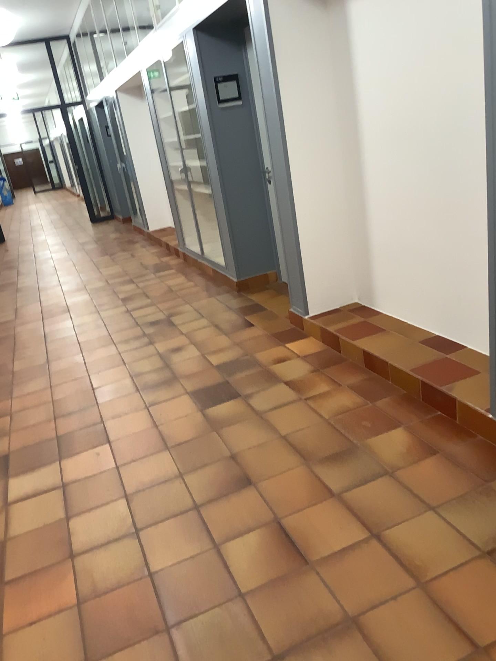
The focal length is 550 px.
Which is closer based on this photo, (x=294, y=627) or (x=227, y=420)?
(x=294, y=627)

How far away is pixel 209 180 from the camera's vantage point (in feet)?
15.6

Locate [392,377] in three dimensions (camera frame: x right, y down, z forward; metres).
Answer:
(0.77, 0.28, 2.90)

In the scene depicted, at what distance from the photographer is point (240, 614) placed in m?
1.68

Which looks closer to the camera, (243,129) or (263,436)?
(263,436)

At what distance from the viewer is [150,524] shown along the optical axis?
2.17 metres

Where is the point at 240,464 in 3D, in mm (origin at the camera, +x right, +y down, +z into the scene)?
(-29, 629, 2441)

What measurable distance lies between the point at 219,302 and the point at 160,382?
1472 mm

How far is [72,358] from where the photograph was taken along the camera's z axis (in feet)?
13.4

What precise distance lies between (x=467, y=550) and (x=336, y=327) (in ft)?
6.18

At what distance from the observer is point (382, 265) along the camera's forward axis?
3455 mm

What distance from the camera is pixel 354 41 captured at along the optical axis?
309cm

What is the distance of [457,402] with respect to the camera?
2404mm

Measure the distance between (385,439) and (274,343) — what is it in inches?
53.6

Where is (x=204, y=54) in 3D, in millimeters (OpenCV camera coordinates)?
(-345, -2176, 4438)

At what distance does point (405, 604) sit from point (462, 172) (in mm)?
1887

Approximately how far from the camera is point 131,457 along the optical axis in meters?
2.65

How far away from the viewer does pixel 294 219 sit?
11.6ft

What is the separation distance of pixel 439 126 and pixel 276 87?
1.08m

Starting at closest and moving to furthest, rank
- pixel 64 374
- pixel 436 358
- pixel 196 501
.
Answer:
pixel 196 501, pixel 436 358, pixel 64 374

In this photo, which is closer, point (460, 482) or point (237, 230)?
point (460, 482)

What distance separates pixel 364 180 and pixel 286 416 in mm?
1562

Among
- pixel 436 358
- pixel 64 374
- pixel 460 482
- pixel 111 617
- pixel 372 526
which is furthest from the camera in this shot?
pixel 64 374
